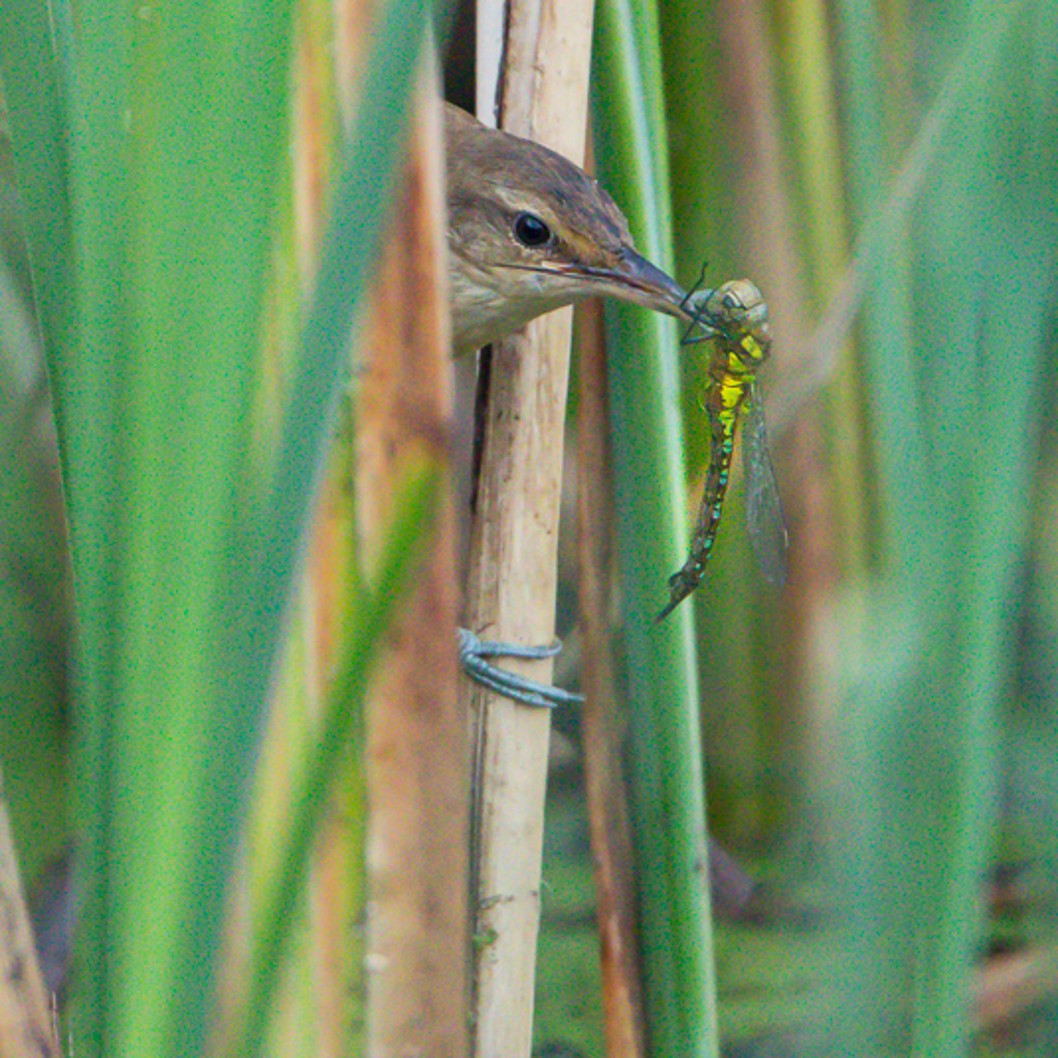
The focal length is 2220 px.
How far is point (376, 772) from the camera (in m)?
0.25
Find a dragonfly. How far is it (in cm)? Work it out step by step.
Pixel: (730, 424)
Edges: (677, 606), (734, 281)
Apparent size = sqrt((734 - 677)**2 + (606 - 281)**2) = 330 px
Real size ~ 5.9 cm
Distance = focal length * real size / apparent size = 2220 * 5.9 / 330 = 39.7 cm
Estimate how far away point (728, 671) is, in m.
0.55
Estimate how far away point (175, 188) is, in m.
0.22
